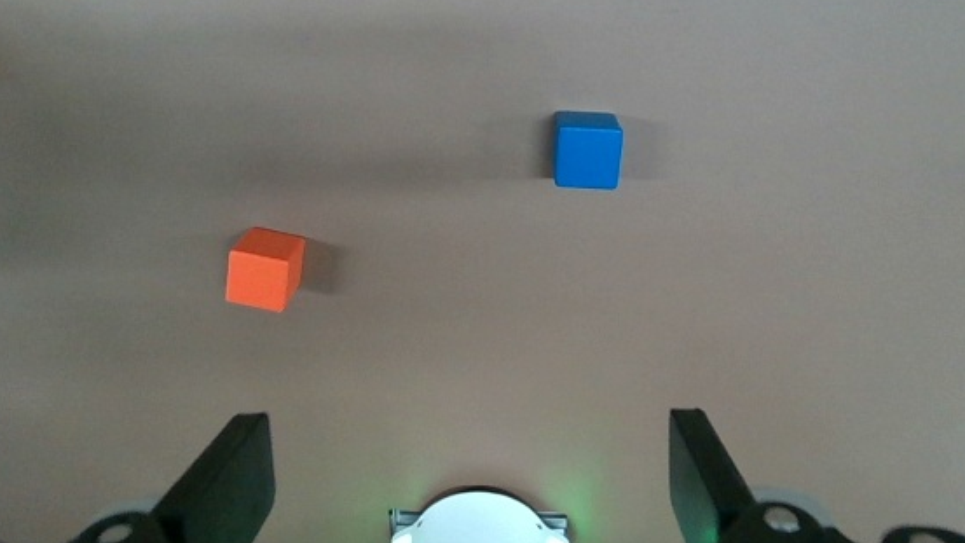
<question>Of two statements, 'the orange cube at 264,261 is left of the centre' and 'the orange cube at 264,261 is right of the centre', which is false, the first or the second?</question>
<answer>The second.</answer>
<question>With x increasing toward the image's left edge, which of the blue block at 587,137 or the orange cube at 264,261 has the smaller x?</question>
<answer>The blue block.</answer>
